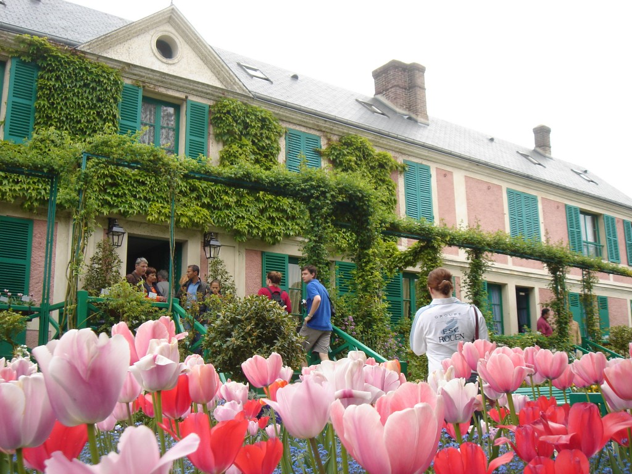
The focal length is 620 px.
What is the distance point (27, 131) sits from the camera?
1109 cm

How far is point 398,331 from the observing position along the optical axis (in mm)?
12336

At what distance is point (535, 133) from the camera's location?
2591 cm

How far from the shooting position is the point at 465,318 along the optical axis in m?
4.43

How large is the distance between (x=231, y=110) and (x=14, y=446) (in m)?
13.1

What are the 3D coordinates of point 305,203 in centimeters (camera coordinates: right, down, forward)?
(-17, -51, 953)

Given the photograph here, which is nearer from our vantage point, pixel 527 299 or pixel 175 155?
pixel 175 155

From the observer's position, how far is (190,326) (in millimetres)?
7609

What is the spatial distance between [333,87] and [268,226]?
8208 mm

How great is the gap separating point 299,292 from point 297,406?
42.2 ft

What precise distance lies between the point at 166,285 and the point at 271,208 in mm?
3944

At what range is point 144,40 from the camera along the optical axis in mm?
12648

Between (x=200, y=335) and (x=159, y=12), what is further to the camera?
(x=159, y=12)

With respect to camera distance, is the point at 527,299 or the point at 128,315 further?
the point at 527,299

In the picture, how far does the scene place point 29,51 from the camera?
11.2 m

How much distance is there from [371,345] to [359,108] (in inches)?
426

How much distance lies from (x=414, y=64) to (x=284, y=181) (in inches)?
503

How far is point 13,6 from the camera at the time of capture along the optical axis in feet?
41.1

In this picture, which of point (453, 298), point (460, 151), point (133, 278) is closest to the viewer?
point (453, 298)

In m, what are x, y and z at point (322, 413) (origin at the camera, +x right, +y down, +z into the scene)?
(0.01, 0.29, 1.00)

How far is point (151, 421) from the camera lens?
215 cm

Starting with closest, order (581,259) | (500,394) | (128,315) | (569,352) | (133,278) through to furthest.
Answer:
(500,394) → (128,315) → (133,278) → (569,352) → (581,259)

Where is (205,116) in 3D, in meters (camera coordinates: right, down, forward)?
(-2.38, -2.59, 13.29)
